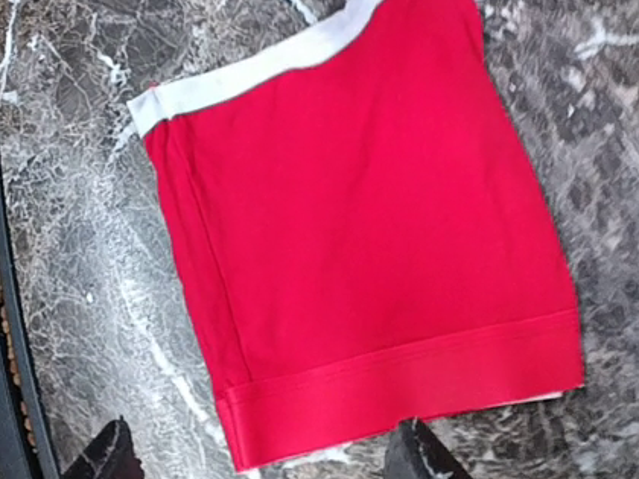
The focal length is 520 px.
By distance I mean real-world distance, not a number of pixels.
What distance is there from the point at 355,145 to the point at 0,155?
0.207 metres

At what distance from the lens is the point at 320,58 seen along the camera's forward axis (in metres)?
0.264

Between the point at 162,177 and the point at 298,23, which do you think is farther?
the point at 298,23

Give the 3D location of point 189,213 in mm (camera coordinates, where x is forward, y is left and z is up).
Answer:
(239, 61, 12)

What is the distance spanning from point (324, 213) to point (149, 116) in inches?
4.12

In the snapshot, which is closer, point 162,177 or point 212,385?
point 212,385

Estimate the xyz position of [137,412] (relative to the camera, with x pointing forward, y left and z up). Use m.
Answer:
(0.229, 0.085, -0.084)

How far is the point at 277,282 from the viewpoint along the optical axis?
0.233m

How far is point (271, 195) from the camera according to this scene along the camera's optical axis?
0.244 meters

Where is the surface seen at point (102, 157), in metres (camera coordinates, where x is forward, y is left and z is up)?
(0.263, 0.117, 0.044)

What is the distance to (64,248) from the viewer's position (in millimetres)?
250

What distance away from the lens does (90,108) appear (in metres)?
0.271

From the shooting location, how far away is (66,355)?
0.237 meters

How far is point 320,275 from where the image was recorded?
0.233m

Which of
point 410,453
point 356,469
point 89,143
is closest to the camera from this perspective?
point 410,453

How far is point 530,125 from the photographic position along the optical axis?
0.847 ft

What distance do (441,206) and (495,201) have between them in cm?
2.5

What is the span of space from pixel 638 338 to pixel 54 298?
0.981 ft

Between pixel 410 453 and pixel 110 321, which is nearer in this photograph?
pixel 410 453

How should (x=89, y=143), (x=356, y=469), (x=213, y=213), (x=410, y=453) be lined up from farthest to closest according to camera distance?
(x=89, y=143) → (x=213, y=213) → (x=356, y=469) → (x=410, y=453)

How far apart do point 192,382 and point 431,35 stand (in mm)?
207

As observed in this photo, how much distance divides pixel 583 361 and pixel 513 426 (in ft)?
0.153

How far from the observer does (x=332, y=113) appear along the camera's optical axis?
0.830ft
